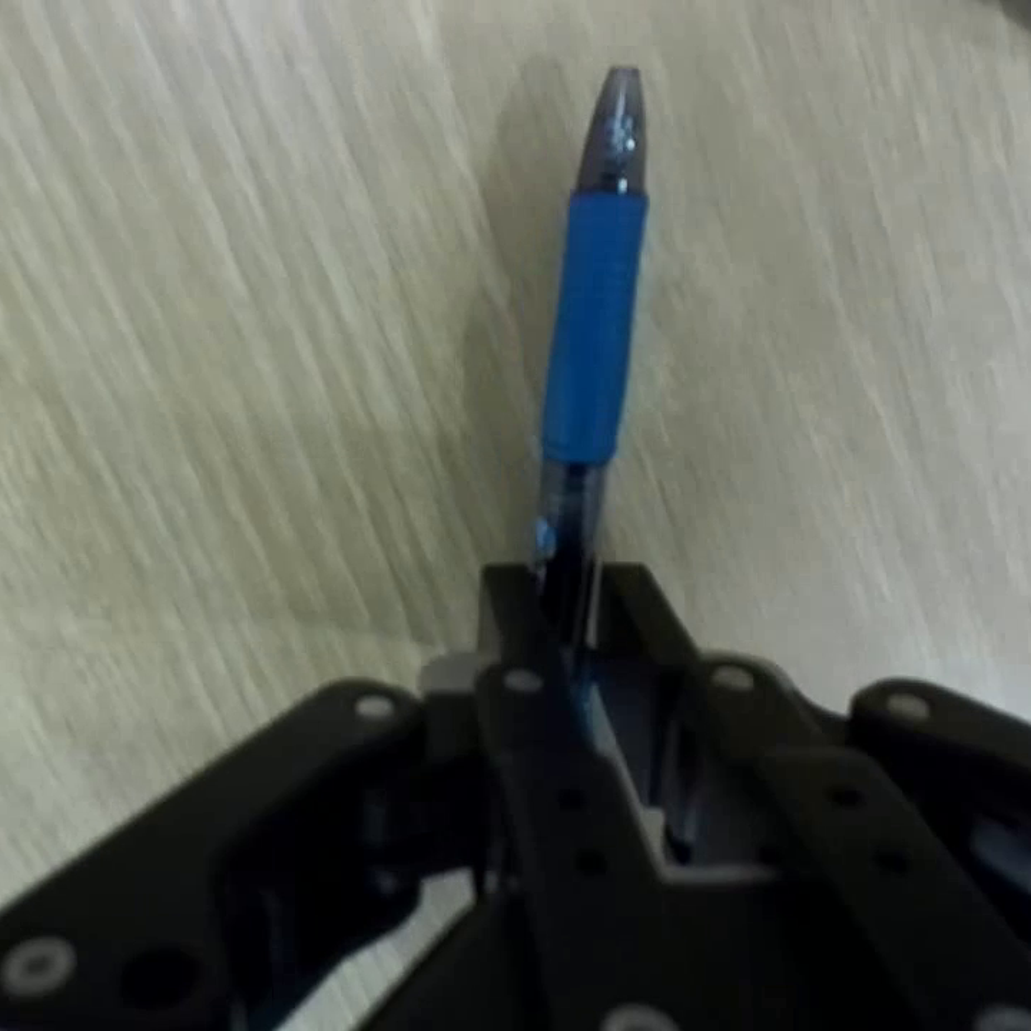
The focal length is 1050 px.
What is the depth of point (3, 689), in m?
0.181
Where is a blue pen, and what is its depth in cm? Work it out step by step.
Location: (589, 355)
Opposite edges: (549, 367), (626, 377)
Size in the image = sqrt((626 - 549)**2 + (377 - 367)**2) = 78 px
Physical size ~ 1.1 cm
Distance from the camera = focal length * physical size / size in the image = 1050 * 1.1 / 78 = 14.8 cm
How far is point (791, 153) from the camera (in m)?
0.150
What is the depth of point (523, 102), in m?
0.148
